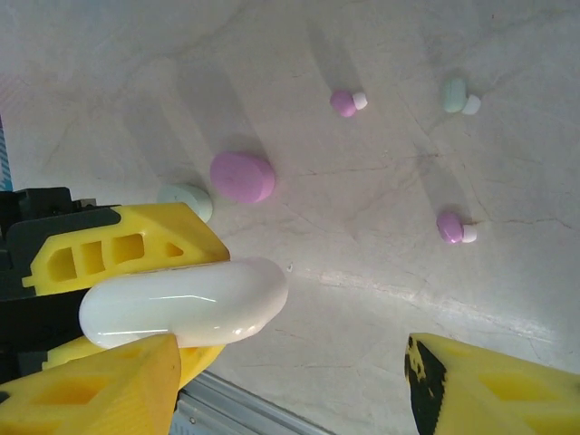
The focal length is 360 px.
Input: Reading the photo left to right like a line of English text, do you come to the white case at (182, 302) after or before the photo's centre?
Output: before
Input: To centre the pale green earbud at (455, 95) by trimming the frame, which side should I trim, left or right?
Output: left
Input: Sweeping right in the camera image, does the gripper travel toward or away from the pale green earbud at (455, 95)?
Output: toward
